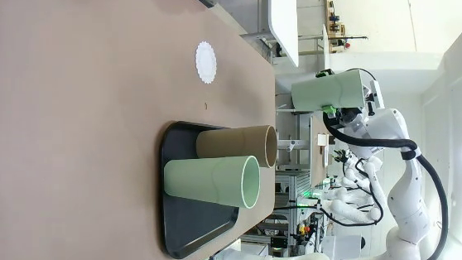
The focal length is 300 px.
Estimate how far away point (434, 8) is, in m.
3.35
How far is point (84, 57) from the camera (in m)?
0.32
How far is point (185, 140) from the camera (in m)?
0.56
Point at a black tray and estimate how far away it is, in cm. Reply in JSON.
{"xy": [191, 223], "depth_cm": 60.6}
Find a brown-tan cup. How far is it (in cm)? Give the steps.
Pixel: (248, 141)
Edge pixels: (196, 146), (276, 146)
Span in pixels = 276 - 196 = 80 px
True span ≈ 16.3 cm
Distance = focal length * true span / span in pixels = 300 * 16.3 / 80 = 61.1 cm
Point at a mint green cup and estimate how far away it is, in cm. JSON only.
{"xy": [228, 181], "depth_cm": 43.5}
